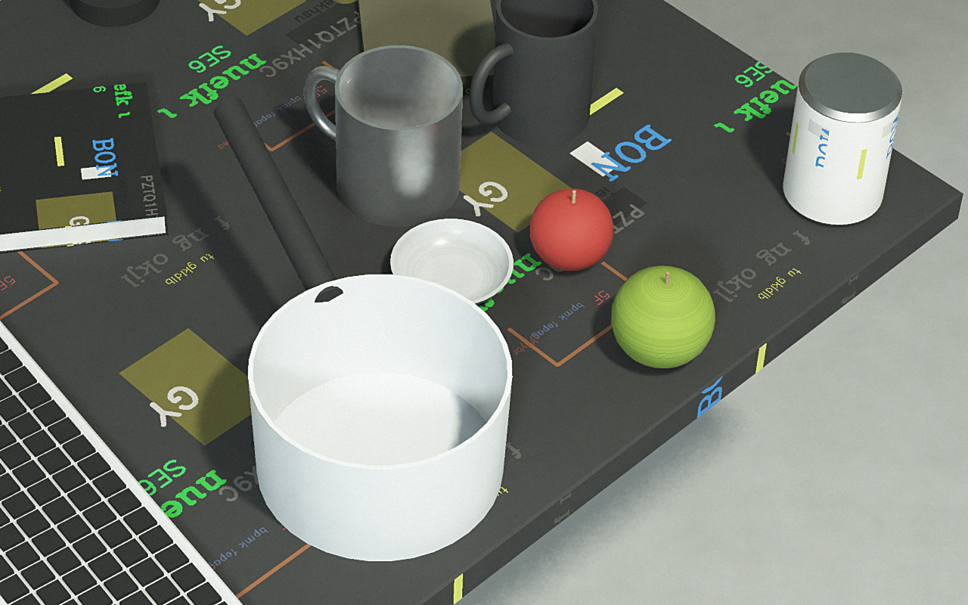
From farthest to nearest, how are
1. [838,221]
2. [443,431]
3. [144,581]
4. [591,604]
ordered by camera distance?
[591,604], [838,221], [443,431], [144,581]

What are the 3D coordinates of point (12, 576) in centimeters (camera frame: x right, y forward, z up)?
(-29.9, 170.9, -17.4)

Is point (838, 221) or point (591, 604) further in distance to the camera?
point (591, 604)

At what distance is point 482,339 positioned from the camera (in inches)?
70.26

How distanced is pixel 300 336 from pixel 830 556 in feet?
2.978

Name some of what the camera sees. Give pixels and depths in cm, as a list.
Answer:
- mug (539, 70): 197.3 cm

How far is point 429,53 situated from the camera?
1.951m

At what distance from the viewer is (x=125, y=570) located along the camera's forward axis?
1.719m

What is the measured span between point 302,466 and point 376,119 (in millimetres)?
386

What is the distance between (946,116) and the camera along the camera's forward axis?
9.831 ft

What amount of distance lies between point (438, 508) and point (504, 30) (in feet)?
1.357

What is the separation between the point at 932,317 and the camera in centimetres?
278.1

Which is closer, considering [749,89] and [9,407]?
[9,407]

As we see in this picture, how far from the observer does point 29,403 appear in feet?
5.940

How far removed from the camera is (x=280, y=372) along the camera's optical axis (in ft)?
5.914

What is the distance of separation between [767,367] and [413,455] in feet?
3.210

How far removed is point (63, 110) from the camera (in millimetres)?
2009

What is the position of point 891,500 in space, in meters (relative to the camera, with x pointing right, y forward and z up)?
(0.394, 2.609, -0.191)
